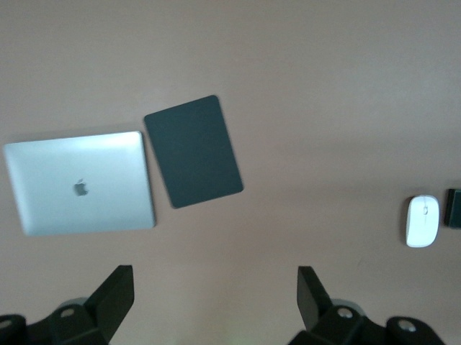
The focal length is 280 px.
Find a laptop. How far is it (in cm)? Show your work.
Pixel: (82, 183)
Opposite edges: (74, 137), (83, 232)
Apparent span = sqrt((83 - 74)^2 + (232 - 137)^2) = 95 px
Physical span ≈ 21.1 cm
Distance = focal length * physical span / apparent span = 280 * 21.1 / 95 = 62.2 cm
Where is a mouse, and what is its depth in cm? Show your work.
Pixel: (423, 208)
Opposite edges: (407, 221), (438, 221)
Apparent span = 438 - 407 = 31 px
Physical span ≈ 6.2 cm
Distance = focal length * physical span / apparent span = 280 * 6.2 / 31 = 56.0 cm
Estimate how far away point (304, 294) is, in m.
0.14
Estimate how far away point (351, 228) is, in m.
0.60
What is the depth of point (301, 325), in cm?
65.0
